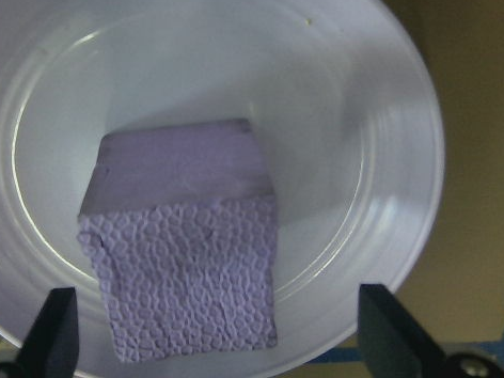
Need the purple block at [184, 239]'s length. Report lengths in meters. No need to be exact.
approx. 0.08 m

In this image, is the purple block at [184, 239] narrower than 0.08 m? Write 1 for yes and 0 for no.
1

